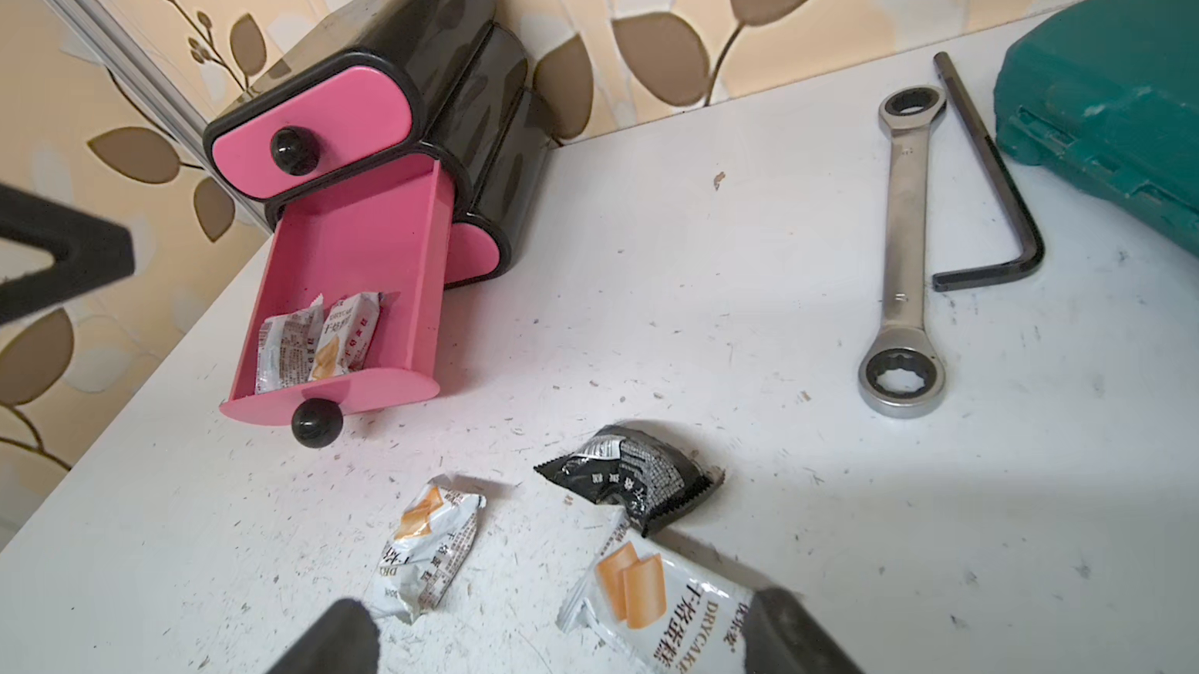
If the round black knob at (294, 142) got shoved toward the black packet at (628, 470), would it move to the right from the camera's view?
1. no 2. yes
2.
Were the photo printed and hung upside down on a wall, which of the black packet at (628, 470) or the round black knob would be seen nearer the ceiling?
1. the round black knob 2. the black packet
2.
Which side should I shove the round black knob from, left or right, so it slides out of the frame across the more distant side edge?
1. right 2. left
2.
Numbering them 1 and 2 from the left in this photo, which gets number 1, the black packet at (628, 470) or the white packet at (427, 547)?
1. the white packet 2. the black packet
1.
